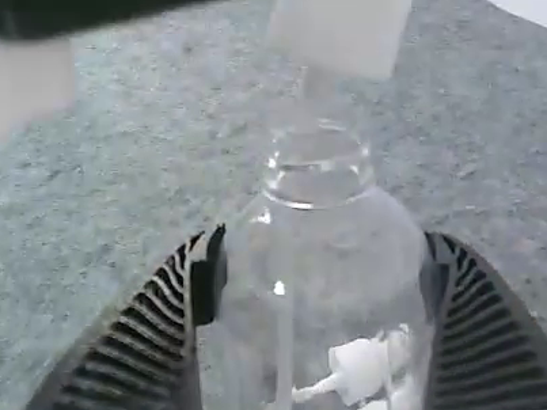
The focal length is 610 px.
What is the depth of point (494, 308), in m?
0.099
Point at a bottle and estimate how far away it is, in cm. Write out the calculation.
Position in the image: (327, 311)
Edge pixels: (225, 257), (429, 257)
Apparent span = 429 − 225 = 204 px
Actual span ≈ 3.9 cm
Depth = focal length × actual span / apparent span = 610 × 3.9 / 204 = 11.7 cm
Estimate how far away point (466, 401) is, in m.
0.083
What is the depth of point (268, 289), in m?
0.115
